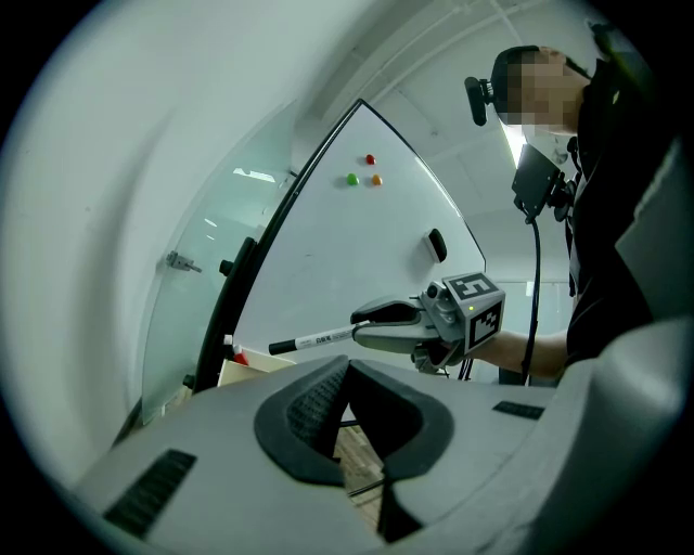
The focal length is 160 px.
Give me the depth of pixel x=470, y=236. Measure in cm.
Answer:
Depth: 75.4 centimeters.
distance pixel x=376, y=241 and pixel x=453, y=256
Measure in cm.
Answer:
Best guess: 44.3 centimeters.
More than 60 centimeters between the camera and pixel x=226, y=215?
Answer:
Yep.
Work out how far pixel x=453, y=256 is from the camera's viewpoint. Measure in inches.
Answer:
The depth is 24.0 inches.
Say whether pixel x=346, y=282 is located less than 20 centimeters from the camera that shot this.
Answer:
Nope.
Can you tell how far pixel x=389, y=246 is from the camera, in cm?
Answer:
It's roughly 39.8 centimeters from the lens.
